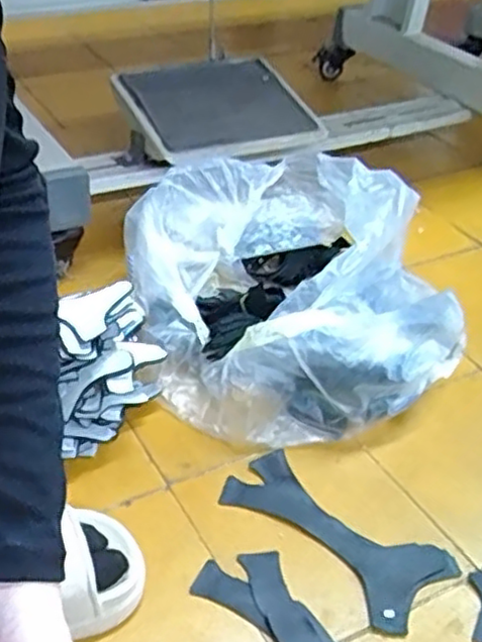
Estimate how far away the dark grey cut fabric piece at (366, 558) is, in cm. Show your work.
Edges: (226, 479), (407, 632)
Actual span ≈ 21.2 cm
Apparent span = sqrt((407 - 226)^2 + (632 - 479)^2) = 237 px
Focal length ≈ 700 px
Depth = focal length * actual span / apparent span = 700 * 21.2 / 237 = 62.6 cm
